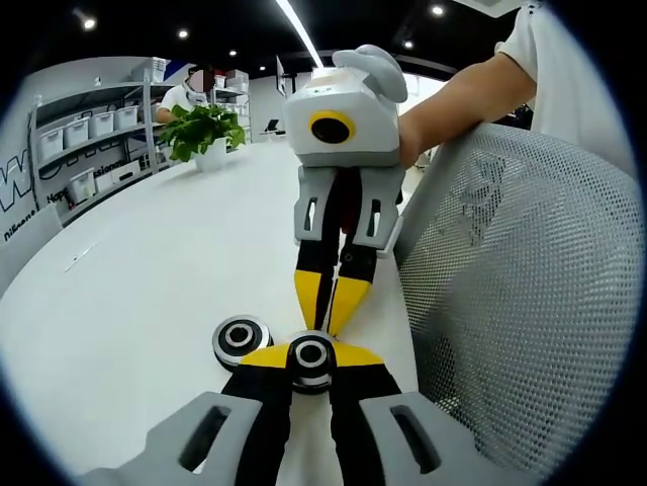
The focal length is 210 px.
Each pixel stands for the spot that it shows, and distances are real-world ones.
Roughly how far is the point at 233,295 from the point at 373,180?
0.160 meters

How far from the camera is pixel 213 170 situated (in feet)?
2.474

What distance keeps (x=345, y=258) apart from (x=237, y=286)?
12.1cm

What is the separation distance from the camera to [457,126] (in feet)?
0.604

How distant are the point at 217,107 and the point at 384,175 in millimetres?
867

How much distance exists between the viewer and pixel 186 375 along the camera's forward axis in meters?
0.114

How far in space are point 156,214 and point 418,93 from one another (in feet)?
18.450

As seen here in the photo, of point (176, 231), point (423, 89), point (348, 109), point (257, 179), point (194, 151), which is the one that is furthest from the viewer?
point (423, 89)

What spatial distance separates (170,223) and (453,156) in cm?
47.4

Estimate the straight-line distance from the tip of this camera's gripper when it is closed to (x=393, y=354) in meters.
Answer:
0.058

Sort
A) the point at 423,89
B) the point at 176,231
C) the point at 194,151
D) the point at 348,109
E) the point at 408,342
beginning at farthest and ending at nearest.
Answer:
1. the point at 423,89
2. the point at 194,151
3. the point at 176,231
4. the point at 408,342
5. the point at 348,109

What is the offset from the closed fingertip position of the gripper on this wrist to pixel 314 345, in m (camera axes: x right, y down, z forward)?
(-0.006, 0.004, 0.010)

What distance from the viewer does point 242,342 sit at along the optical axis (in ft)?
0.406

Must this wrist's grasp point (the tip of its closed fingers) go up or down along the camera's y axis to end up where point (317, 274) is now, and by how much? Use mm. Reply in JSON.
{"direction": "up", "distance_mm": 39}

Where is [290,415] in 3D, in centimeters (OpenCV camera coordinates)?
(-1.8, 10.2, 10.0)

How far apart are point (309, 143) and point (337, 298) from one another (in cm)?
10.2

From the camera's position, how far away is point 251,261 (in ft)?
0.774

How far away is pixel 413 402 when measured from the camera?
0.168 feet

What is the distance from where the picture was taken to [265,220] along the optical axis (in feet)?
1.078

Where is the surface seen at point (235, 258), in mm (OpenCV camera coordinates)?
(-101, 14, 241)

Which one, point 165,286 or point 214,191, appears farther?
point 214,191

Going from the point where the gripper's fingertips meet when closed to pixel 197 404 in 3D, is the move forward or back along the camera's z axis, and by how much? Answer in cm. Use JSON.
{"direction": "back", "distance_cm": 6.8}

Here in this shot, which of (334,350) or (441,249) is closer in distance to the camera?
(334,350)

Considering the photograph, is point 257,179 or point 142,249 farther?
point 257,179

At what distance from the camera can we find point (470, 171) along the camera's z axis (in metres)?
0.176

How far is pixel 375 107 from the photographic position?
98 mm

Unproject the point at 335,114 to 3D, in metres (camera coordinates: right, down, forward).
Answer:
(0.009, -0.074, 0.104)
